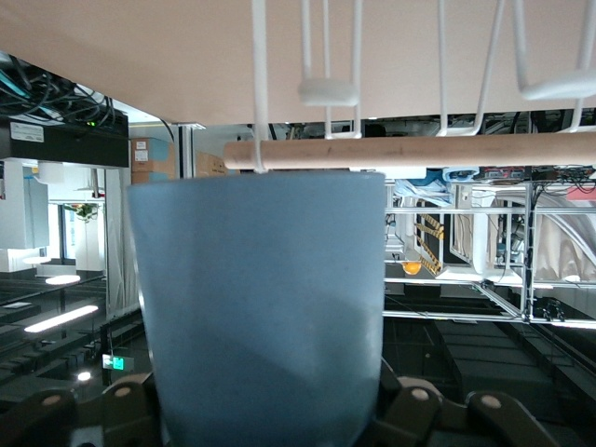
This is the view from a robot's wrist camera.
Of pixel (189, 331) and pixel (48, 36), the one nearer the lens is pixel (189, 331).
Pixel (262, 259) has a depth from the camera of 0.084 m.
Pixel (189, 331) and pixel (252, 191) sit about 0.039 m from each other.
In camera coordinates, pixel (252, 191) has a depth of 0.081 m.
